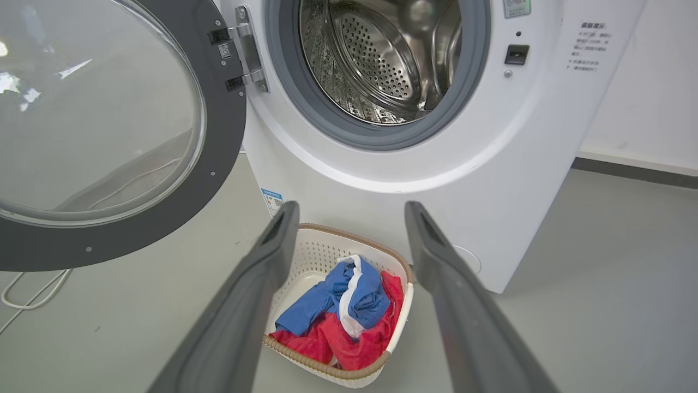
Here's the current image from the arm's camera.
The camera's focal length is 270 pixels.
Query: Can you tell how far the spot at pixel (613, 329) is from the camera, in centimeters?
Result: 50.8 cm
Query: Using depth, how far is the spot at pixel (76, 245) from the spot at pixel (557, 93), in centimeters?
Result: 64.8 cm
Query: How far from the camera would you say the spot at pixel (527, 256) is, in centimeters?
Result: 65.4 cm
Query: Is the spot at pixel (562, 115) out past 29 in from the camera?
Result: no
